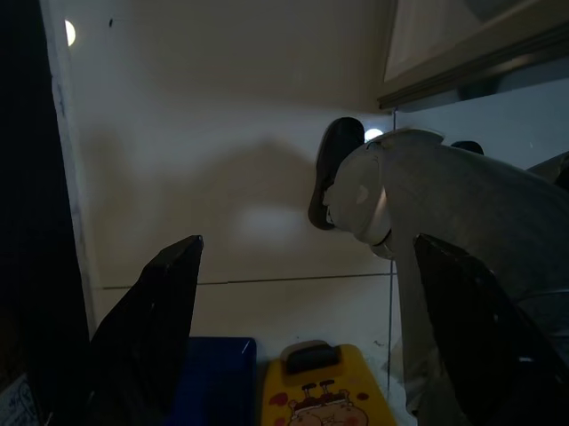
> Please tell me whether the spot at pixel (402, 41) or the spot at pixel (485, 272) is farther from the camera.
The spot at pixel (402, 41).
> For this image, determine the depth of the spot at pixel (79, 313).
632 millimeters.
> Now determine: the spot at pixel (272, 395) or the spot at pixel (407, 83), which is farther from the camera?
The spot at pixel (272, 395).
